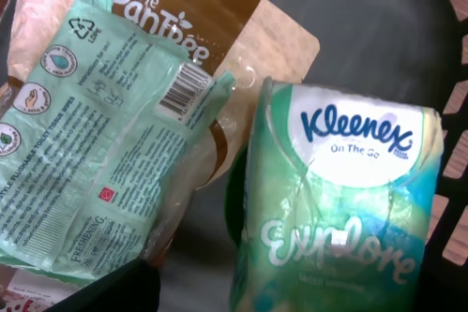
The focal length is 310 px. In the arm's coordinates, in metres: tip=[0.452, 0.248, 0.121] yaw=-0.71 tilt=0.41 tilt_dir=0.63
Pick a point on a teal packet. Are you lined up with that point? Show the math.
Teal packet: at (118, 103)
Going straight down, the gripper lands at: (275, 277)
Gap right in the image ≈ -0.067 m
Gap up in the image ≈ 0.061 m
Image right, in the arm's axes = (cos(yaw), sin(yaw)) = (cos(-0.71), sin(-0.71)) = (0.758, -0.652)
Image up, in the arm's axes = (-sin(yaw), cos(yaw)) = (0.652, 0.758)
Move = gap right × image right + gap up × image up = -0.067 × (0.758, -0.652) + 0.061 × (0.652, 0.758) = (-0.011, 0.090) m
New position = tip + move = (0.452, 0.248) + (-0.011, 0.090) = (0.441, 0.338) m
Length of the move = √((-0.011)² + 0.090²) = 0.091 m
Lined up (within 0.02 m)? 0.091 ≥ 0.02, so no
